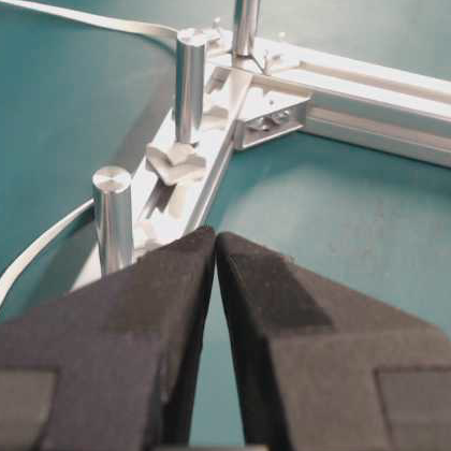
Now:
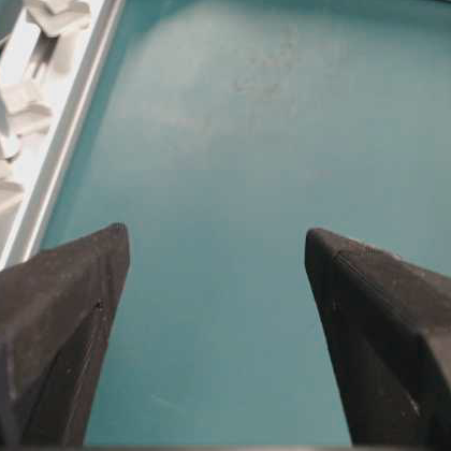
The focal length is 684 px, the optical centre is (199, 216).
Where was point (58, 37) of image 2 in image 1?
[175, 185]
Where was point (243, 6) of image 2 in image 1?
[336, 177]
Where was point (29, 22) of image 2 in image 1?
[148, 170]
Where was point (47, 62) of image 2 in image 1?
[161, 207]
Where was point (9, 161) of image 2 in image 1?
hidden
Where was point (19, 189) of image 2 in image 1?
hidden
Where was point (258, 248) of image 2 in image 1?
hidden
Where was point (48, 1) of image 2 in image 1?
[168, 153]
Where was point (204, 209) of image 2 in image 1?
hidden
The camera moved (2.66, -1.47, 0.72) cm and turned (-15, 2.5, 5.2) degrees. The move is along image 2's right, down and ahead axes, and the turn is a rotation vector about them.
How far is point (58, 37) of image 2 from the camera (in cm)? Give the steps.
Same point in image 1: (175, 185)
Lens distortion: small
Without the rotation = (175, 185) rotated by (15, -2.5, -5.2) degrees = (132, 3)
Disparity in x = 132 − 58 = 74 px
Pixels from centre = 132 − 199 = -67 px
Depth = (focal length × move right − pixels from centre × move ahead) ÷ disparity = (684 × 2.66 − (-67) × 0.72) ÷ 74 = (1819.44 − (-48.24)) ÷ 74 = 1867.68 ÷ 74 = 25.2 cm
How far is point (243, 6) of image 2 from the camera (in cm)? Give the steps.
Same point in image 1: (336, 177)
Lens distortion: small
Without the rotation = (336, 177) rotated by (15, -2.5, -5.2) degrees = (299, -20)
Disparity in x = 299 − 243 = 56 px
Pixels from centre = 299 − 199 = 100 px
Depth = (focal length × move right − pixels from centre × move ahead) ÷ disparity = (684 × 2.66 − 100 × 0.72) ÷ 56 = (1819.44 − 72) ÷ 56 = 1747.44 ÷ 56 = 31.2 cm
